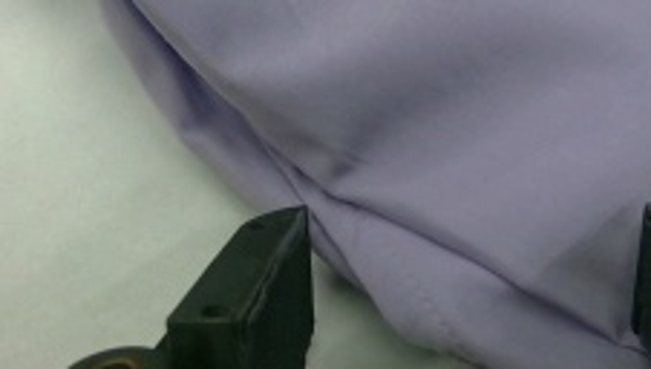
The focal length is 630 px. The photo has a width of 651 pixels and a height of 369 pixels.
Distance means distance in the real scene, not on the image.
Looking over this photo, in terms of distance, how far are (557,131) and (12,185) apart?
0.10 metres

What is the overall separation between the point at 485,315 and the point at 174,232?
6.0 cm

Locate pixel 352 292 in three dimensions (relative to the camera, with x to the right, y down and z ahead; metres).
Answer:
(0.005, 0.017, 0.101)

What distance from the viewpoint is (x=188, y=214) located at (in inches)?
4.44

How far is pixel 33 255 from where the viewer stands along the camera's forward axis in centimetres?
12.6

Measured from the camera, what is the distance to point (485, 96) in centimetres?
10.3

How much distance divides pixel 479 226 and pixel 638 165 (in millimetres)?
28

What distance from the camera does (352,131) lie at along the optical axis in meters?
0.10

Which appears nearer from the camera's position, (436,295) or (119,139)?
(436,295)

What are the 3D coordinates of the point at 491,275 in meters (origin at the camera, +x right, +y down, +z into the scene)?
(0.025, 0.014, 0.092)

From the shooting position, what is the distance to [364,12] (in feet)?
0.35

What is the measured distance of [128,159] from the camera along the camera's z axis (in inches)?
4.94

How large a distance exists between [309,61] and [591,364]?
6.4cm

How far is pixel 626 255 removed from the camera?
0.297 ft

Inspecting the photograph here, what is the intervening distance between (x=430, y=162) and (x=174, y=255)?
5.3 cm

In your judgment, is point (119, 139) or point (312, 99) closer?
point (312, 99)

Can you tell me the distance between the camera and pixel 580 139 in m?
0.10

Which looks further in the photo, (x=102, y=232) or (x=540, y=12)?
(x=102, y=232)

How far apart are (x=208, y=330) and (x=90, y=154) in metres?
0.08

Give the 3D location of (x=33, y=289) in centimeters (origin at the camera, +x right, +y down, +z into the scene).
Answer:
(-5.3, 2.0, 12.4)

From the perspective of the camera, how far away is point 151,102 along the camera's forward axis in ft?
0.39
